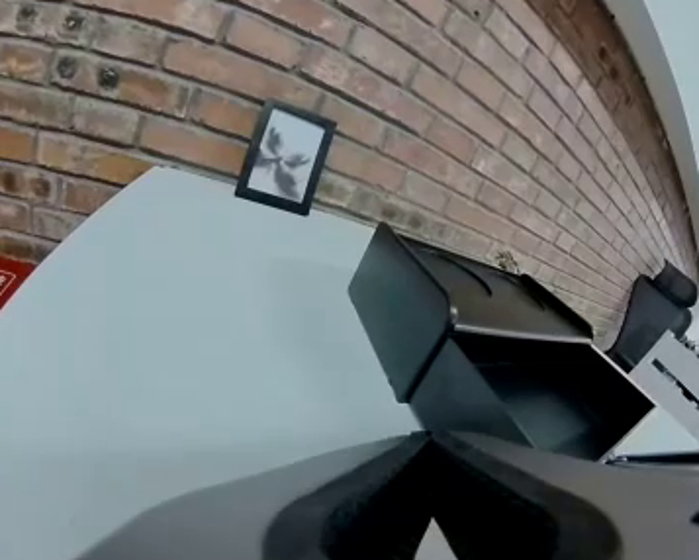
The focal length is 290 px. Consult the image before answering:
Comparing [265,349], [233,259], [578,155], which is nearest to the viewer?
[265,349]

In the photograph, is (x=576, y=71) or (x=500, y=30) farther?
(x=576, y=71)

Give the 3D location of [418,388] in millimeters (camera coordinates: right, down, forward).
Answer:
(43, 72, 183)

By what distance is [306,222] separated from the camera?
0.438 meters

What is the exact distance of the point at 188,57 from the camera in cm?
34.5

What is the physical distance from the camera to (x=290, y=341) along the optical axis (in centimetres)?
21.6

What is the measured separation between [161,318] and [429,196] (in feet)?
1.619

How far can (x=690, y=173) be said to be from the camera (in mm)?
594

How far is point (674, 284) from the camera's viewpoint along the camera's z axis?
917mm

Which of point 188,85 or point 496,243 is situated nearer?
point 188,85

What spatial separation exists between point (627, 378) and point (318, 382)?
0.989 feet

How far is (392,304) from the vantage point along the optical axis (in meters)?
0.223

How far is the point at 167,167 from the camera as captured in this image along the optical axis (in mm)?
415

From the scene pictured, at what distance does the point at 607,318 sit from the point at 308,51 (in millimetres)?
1641

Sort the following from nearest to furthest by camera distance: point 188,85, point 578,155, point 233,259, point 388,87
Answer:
point 233,259, point 188,85, point 388,87, point 578,155

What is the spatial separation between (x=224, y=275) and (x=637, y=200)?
1253 millimetres

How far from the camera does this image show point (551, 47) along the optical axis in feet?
1.364

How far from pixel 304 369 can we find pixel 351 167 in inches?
15.06

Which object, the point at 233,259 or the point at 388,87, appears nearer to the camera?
the point at 233,259

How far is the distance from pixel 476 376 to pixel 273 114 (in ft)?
1.400

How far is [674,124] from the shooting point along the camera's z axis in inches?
18.65

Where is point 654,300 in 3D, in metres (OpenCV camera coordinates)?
(1.488, 0.107, 0.969)

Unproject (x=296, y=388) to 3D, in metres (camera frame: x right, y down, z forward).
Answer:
(-0.034, 0.067, 0.181)
